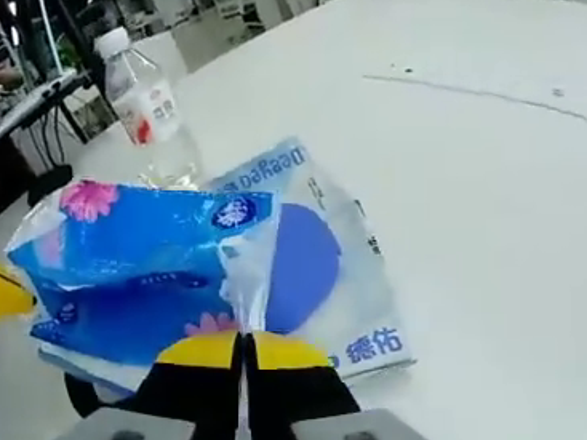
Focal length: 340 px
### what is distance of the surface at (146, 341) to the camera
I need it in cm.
Approximately 14.0 centimeters.

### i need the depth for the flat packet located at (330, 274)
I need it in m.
I'd estimate 0.204 meters.

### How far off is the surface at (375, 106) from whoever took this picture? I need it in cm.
35.2 centimeters or so.

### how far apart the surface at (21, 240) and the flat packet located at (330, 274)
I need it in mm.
Somewhere around 181 millimeters.

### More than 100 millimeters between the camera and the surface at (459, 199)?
Yes

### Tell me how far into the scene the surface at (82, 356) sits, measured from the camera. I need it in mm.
About 139 millimeters.

